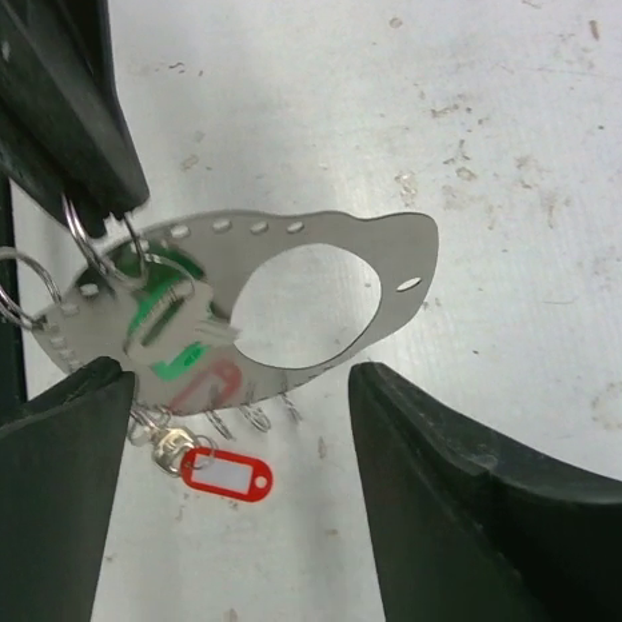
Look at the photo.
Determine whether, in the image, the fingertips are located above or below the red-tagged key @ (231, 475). above
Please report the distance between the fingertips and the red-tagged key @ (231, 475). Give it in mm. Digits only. 169
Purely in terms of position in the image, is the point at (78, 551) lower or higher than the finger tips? lower
